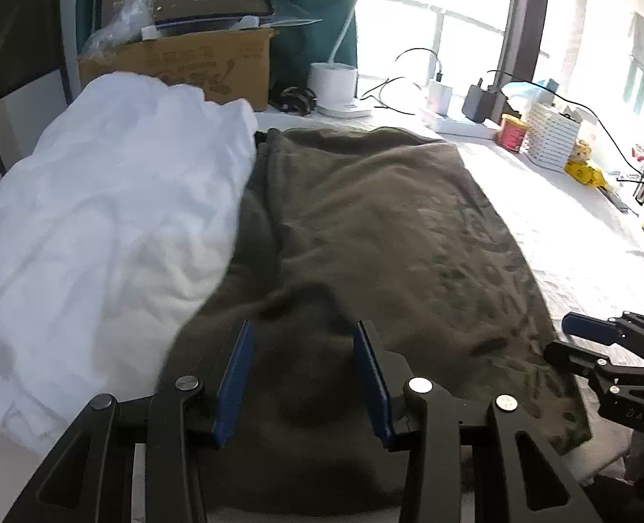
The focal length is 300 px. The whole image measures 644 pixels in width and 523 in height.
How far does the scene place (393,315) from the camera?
14.4cm

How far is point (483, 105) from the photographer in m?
0.427

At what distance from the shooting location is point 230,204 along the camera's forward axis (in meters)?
0.205

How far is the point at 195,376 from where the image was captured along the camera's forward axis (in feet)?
0.260

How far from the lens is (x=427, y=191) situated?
9.75 inches

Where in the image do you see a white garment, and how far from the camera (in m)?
(113,234), 0.155 m

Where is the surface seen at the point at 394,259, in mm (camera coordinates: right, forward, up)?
(44, 175, 1)

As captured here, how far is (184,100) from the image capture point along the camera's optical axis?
25.0 cm

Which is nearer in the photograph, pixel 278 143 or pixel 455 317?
pixel 455 317

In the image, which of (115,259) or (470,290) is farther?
(470,290)

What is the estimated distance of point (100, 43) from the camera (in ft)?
0.592

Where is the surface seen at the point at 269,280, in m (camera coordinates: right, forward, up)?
(-0.029, 0.158, -0.010)

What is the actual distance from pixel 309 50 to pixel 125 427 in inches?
20.00

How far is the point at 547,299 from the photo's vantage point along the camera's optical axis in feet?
0.647

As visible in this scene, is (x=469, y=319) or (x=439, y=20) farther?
(x=439, y=20)

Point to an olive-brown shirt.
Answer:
(378, 234)

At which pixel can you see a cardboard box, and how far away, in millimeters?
(190, 65), 281 millimeters

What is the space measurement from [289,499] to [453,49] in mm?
2316

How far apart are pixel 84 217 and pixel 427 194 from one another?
0.271m

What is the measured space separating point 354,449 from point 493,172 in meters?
0.398
